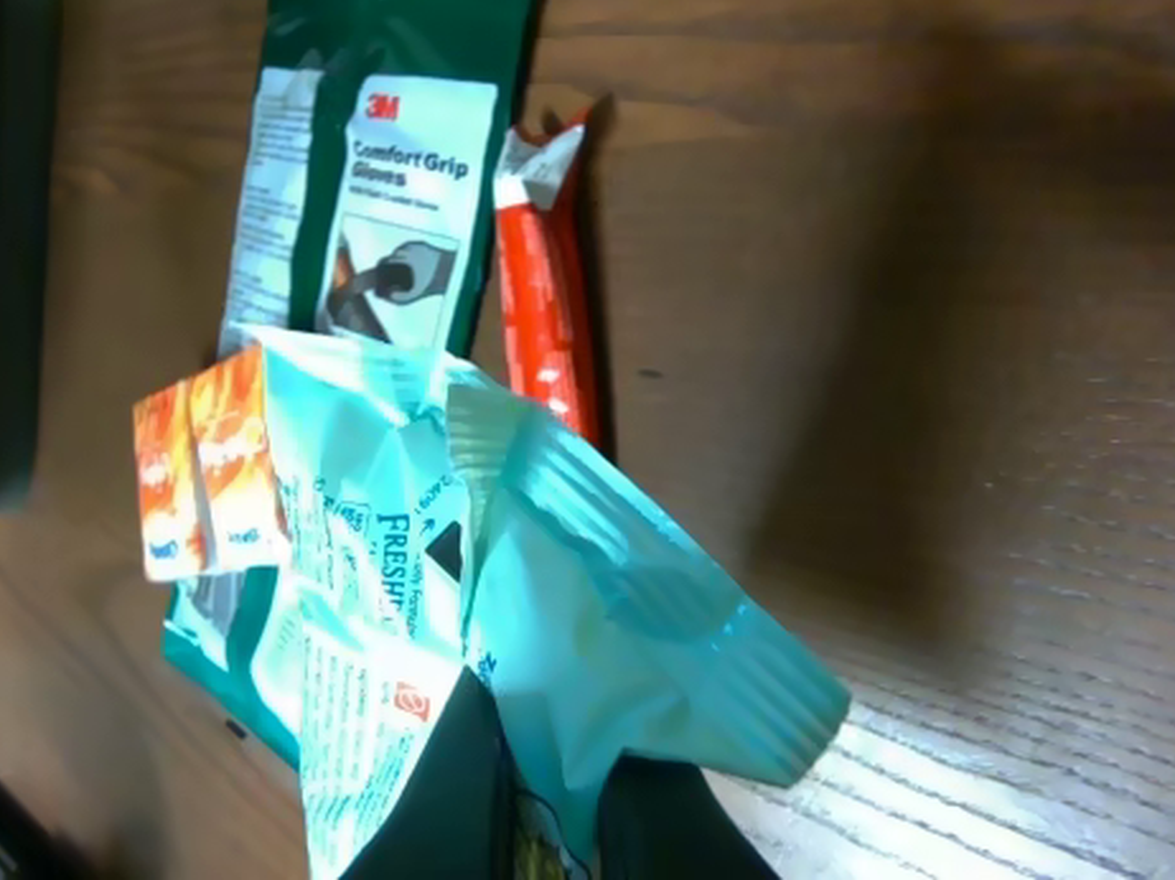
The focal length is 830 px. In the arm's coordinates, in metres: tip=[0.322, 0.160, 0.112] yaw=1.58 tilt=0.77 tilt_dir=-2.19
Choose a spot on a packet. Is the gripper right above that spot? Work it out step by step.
Packet: at (525, 576)
Where the gripper would land: (871, 567)
Error right in the picture ≈ 0.004 m
Error up in the picture ≈ 0.019 m
Picture right, in the arm's axes = (cos(yaw), sin(yaw)) = (cos(1.58), sin(1.58)) = (-0.009, 1.000)
Picture up, in the arm's axes = (-sin(yaw), cos(yaw)) = (-1.000, -0.009)
Move = error right * picture right + error up * picture up = 0.004 * (-0.009, 1.000) + 0.019 * (-1.000, -0.009) = (-0.019, 0.004) m
Target = tip + move = (0.322, 0.160) + (-0.019, 0.004) = (0.303, 0.164) m
Length of the move = sqrt((-0.019)^2 + 0.004^2) = 0.019 m
Lined up (within 0.02 m)? 0.019 < 0.02, so yes
